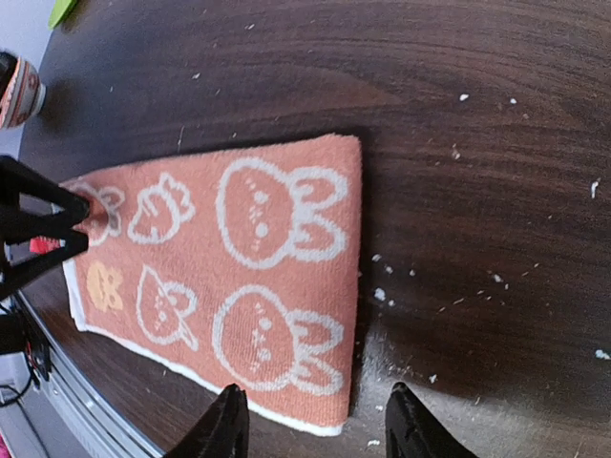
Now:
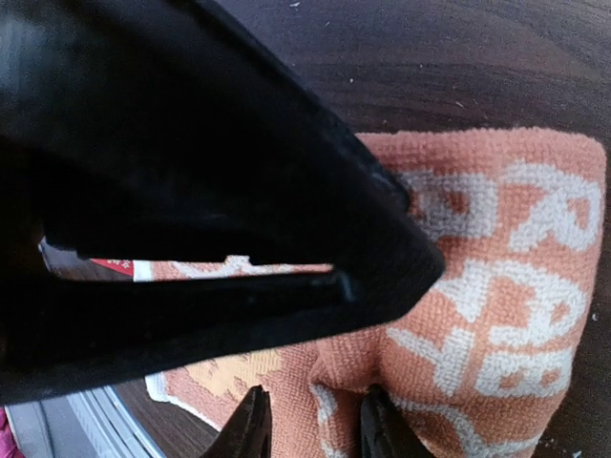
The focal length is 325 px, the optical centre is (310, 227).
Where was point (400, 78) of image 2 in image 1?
[264, 130]
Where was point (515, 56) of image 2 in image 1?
[338, 99]
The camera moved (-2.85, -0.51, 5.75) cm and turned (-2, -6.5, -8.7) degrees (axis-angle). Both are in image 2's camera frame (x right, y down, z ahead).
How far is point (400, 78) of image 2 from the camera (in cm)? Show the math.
Same point in image 1: (264, 130)
Lens distortion: too large to triangulate
Depth by eye: about 10.3 cm
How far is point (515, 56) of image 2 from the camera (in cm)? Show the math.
Same point in image 1: (338, 99)
Lens distortion: too large to triangulate
Depth by eye: about 8.1 cm
